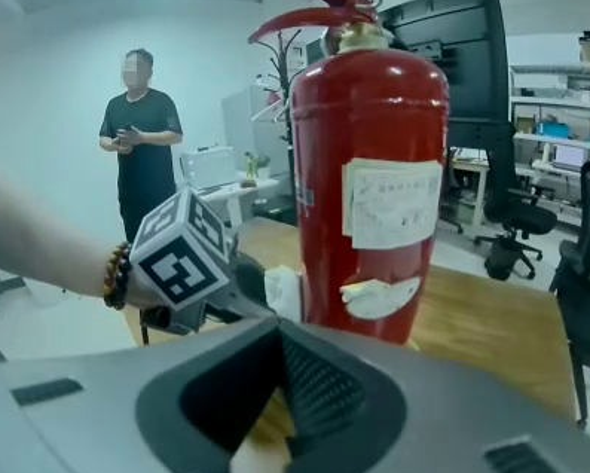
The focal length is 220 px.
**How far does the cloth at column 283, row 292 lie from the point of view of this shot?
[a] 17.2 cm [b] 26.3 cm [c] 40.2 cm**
[b] 26.3 cm

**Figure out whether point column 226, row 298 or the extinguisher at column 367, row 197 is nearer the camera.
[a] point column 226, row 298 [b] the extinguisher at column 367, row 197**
[b] the extinguisher at column 367, row 197

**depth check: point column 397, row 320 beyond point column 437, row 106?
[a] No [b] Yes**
[b] Yes

